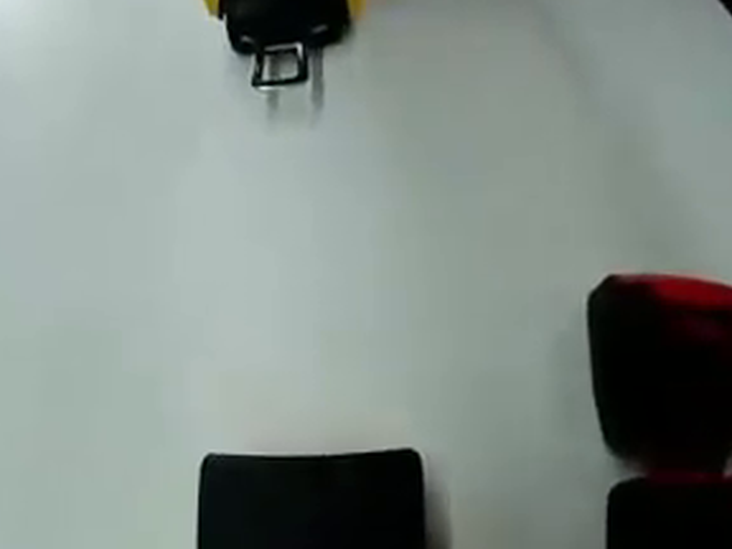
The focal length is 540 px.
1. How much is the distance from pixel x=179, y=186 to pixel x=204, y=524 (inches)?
5.1 inches
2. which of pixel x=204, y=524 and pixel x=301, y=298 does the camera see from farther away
pixel x=301, y=298
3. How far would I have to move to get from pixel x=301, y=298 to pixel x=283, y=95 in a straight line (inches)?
3.7 inches
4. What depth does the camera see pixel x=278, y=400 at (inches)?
5.9 inches
